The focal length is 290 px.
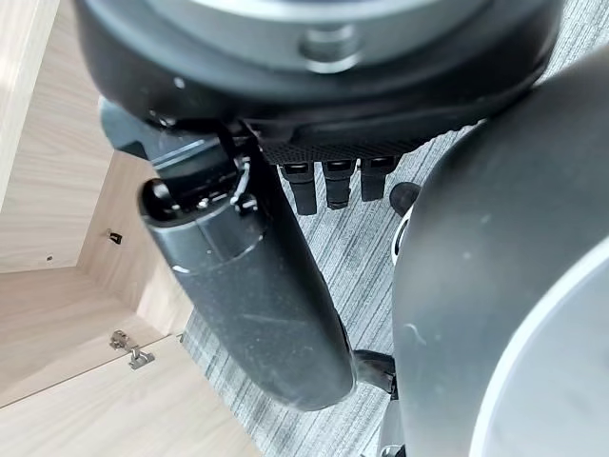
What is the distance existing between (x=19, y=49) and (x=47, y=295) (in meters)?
0.489

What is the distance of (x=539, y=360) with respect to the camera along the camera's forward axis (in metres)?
0.068

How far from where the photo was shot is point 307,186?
144mm

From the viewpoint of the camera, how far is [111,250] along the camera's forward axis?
643 mm

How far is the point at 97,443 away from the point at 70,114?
1.763 ft

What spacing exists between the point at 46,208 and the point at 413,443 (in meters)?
0.727

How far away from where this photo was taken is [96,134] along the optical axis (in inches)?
22.31

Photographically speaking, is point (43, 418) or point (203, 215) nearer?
point (203, 215)

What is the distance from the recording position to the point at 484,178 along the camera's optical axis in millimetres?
64

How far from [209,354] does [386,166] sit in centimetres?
64.3

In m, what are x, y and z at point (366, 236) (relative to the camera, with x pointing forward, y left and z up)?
(0.547, -0.121, 0.003)

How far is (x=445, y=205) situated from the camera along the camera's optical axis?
7.0cm

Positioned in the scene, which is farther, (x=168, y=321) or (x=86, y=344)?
(x=168, y=321)

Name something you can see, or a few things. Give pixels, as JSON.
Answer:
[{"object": "wooden cabinet door", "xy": [124, 405]}]

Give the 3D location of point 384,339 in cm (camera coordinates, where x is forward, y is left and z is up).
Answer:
(54.6, -15.5, -19.3)

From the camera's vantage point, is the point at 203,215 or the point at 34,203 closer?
the point at 203,215

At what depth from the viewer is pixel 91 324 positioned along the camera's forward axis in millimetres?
551

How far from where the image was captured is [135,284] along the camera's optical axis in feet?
2.075
